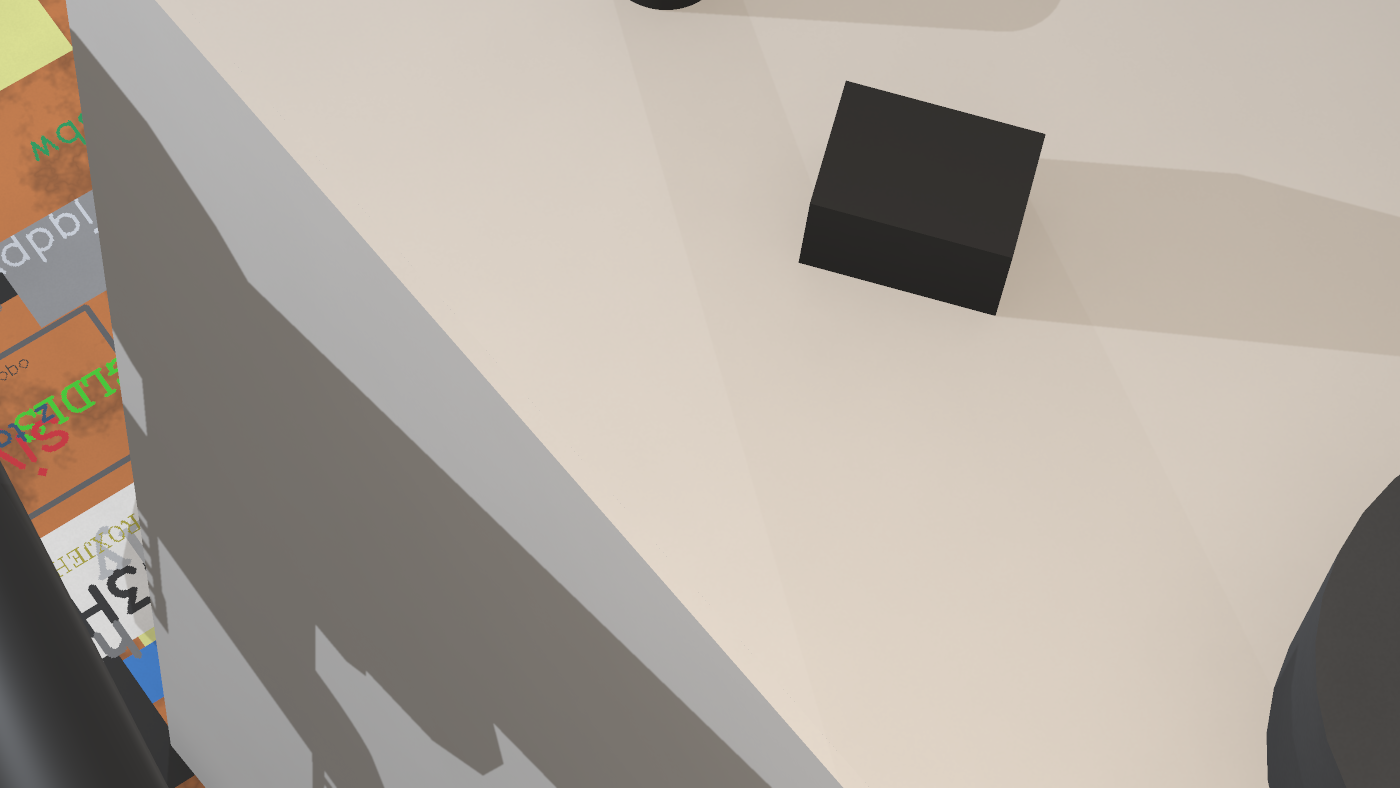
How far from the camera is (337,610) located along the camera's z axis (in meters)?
1.06

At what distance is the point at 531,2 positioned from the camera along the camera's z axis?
0.88m

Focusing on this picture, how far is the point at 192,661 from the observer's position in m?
1.25

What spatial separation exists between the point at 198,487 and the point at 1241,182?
0.35 meters

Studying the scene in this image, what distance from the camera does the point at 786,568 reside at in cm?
82.5

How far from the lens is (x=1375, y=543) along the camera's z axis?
2.569 feet

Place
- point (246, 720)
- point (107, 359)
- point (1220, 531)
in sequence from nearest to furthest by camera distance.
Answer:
1. point (1220, 531)
2. point (246, 720)
3. point (107, 359)

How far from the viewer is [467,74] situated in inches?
34.16

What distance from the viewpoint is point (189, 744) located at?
1332 mm

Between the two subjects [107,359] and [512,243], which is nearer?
[512,243]

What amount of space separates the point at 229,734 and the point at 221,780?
0.06m

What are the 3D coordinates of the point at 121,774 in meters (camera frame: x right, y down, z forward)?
(-0.105, 0.069, 0.757)

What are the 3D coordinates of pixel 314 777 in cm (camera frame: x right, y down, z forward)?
(-11.1, 11.1, 120.4)

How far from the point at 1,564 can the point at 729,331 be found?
0.15m

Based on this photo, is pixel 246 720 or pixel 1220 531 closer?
pixel 1220 531

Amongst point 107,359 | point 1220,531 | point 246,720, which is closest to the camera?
point 1220,531

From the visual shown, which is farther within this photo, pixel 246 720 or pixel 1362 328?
pixel 246 720

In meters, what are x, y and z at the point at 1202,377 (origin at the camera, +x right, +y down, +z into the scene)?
(0.102, -0.003, 0.849)

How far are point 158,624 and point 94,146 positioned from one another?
0.998 feet

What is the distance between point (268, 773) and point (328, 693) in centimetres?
13.9

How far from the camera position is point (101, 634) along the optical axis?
137.3 centimetres

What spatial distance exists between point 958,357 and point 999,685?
0.234ft

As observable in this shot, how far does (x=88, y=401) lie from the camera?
1.41m
